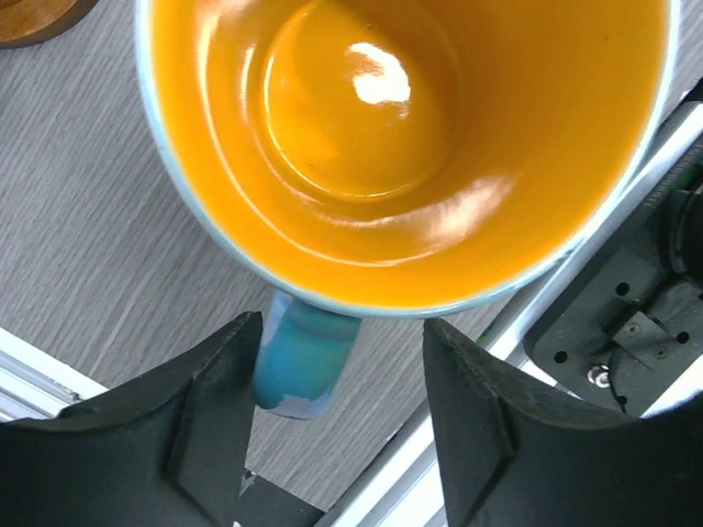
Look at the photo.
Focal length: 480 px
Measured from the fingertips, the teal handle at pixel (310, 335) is 3cm away.
